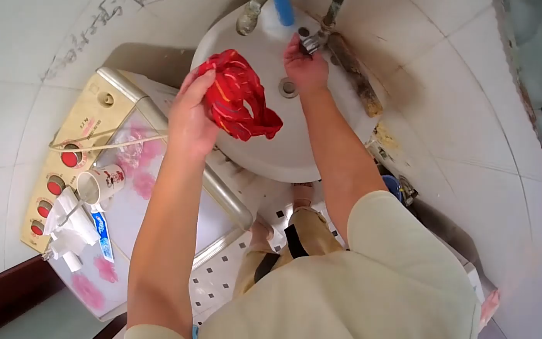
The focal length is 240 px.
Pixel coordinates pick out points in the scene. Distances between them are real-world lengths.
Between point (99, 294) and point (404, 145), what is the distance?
1090 millimetres

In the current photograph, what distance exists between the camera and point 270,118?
526 millimetres

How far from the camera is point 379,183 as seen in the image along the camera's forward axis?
0.340 m

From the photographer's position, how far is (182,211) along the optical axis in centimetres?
27.4

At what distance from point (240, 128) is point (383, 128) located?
0.557 meters

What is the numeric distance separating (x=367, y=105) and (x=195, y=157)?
0.406m

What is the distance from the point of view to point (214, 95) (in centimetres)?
29.5

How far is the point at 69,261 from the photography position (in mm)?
471

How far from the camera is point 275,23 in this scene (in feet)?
1.683

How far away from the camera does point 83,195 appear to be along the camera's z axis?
371 millimetres

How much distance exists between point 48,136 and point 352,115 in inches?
28.99

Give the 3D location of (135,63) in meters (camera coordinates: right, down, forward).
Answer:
(-0.361, -0.297, 0.528)

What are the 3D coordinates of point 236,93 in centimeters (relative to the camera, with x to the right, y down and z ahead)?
(-4.4, -10.1, 30.1)

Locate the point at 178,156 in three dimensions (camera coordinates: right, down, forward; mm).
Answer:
(-110, -16, 267)

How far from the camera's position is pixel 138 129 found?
0.426m

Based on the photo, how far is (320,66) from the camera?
43.0 centimetres

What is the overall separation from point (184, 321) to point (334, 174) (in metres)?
0.292
